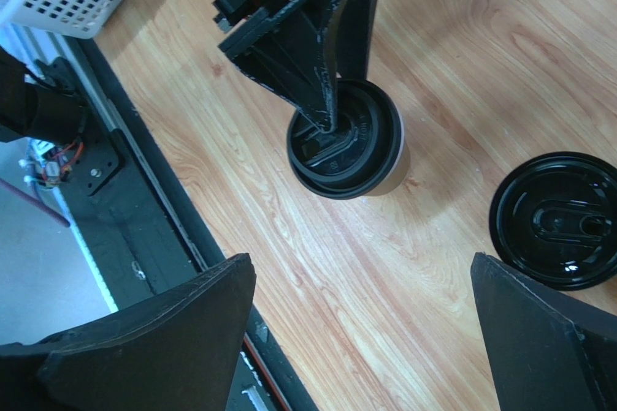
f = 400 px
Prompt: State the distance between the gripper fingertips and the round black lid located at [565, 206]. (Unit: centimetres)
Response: 18.1 cm

